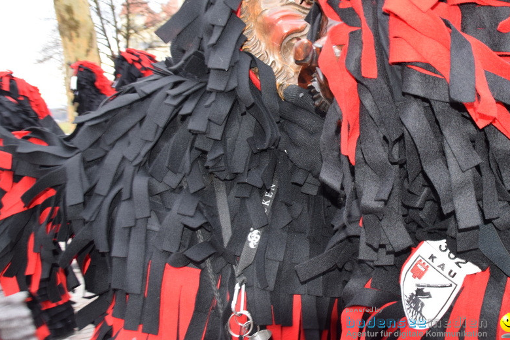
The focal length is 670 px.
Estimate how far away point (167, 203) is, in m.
1.11
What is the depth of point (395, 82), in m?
0.83
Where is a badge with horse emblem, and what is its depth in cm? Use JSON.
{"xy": [431, 282], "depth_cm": 87.7}
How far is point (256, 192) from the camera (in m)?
1.11
